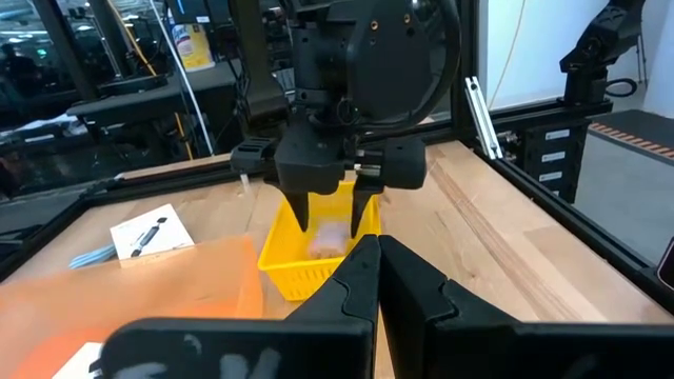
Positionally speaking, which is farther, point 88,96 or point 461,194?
point 88,96

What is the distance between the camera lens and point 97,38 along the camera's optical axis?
91.17 inches

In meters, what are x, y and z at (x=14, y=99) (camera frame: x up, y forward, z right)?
(0.774, 2.803, -2.703)

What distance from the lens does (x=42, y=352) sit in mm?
331

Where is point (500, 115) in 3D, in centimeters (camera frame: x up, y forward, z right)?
(15.2, 66.5, 31.5)

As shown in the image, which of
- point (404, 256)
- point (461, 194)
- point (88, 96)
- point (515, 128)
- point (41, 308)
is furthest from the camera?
point (88, 96)

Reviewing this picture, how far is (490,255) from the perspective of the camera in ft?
1.155

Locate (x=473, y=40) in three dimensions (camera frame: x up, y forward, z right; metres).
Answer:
(0.252, 0.561, 0.220)

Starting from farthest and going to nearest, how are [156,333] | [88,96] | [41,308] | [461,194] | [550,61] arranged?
[550,61] > [88,96] > [461,194] > [41,308] > [156,333]

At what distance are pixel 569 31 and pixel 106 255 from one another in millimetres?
3299

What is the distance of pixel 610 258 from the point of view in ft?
1.062

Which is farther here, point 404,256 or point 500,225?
point 500,225

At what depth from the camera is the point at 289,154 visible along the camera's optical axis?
0.863 feet

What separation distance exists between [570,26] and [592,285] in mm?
3101

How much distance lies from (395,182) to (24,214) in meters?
3.730

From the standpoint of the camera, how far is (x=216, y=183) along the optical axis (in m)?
0.646

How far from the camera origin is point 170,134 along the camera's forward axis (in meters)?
2.204

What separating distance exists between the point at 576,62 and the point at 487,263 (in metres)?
0.520

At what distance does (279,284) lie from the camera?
31.8 centimetres

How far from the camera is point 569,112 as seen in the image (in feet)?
2.071

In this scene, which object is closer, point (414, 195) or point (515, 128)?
point (414, 195)

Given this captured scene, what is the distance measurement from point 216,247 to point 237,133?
0.684m

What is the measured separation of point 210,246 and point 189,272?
0.038m
